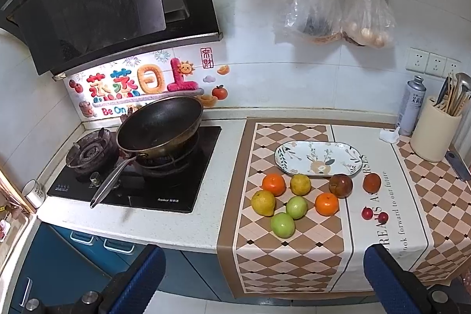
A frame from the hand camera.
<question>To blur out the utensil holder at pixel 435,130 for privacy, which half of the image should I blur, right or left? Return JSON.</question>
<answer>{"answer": "right"}</answer>
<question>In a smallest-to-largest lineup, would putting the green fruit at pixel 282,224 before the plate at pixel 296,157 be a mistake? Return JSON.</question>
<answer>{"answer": "no"}</answer>
